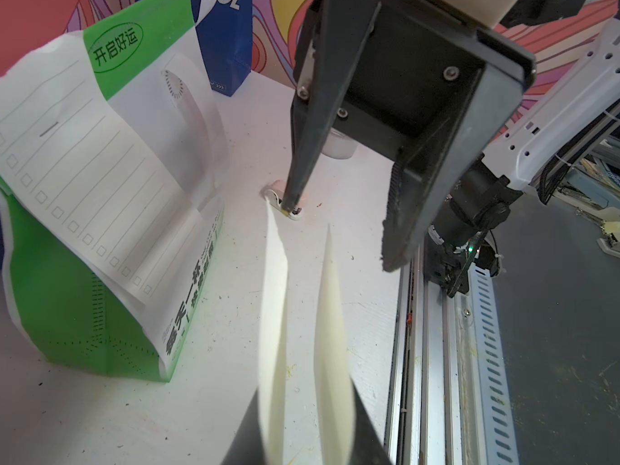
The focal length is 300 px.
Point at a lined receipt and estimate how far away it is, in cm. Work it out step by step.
Pixel: (79, 168)
Opposite edges: (13, 67), (160, 285)
Size in the image = sqrt((160 - 13)**2 + (285 - 67)**2) = 263 px
Actual size ~ 13.7 cm
Depth = focal length * actual size / size in the image = 300 * 13.7 / 263 = 15.6 cm
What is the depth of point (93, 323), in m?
0.229
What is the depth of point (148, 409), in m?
0.281
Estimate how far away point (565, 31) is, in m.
0.560
